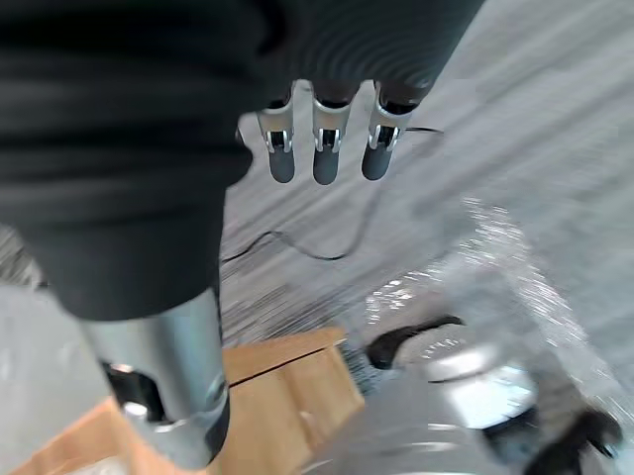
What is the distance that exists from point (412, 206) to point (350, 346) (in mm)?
419

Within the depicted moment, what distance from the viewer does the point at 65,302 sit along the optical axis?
6.3cm

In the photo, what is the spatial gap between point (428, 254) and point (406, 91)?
727 mm

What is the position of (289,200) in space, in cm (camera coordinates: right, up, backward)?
(-6.1, 15.4, -94.3)

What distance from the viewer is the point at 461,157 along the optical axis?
0.767 m

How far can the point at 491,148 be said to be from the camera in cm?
74.4

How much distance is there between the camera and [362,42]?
62 mm

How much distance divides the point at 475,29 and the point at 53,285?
106.6 centimetres

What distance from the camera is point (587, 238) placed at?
0.664 metres

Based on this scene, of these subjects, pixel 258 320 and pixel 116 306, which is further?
pixel 258 320

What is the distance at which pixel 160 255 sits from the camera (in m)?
0.060

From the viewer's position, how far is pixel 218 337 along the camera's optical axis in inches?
3.29

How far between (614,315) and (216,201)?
35.64 inches

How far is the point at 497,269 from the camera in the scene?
28.13 inches

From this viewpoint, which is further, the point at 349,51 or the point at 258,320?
the point at 258,320

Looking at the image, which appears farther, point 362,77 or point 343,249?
point 343,249

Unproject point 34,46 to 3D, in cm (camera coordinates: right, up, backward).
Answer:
(-3.7, 2.7, -3.9)
